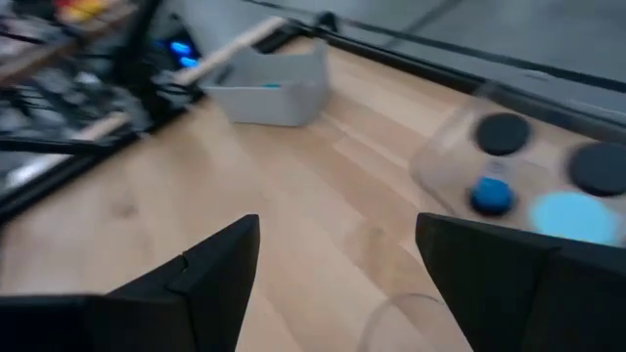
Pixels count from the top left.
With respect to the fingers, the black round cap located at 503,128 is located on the right.
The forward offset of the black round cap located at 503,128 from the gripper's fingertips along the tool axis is 16.7 cm.
